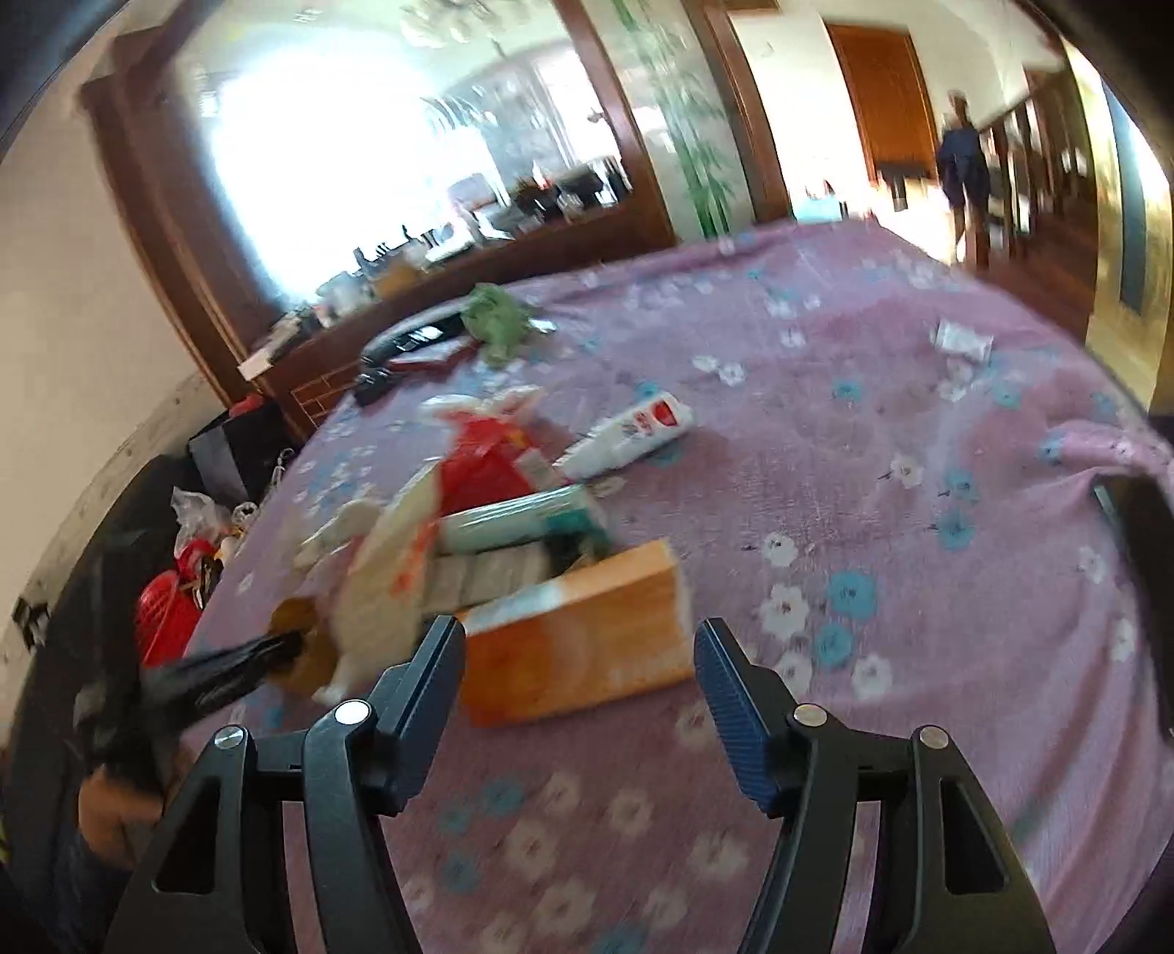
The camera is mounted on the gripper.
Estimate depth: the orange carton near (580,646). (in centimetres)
17.0 cm
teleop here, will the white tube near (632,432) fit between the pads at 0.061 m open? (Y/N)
Y
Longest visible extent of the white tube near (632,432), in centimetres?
9.3 cm
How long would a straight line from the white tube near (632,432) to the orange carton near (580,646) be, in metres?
0.153 m
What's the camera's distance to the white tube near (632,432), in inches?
11.0 in
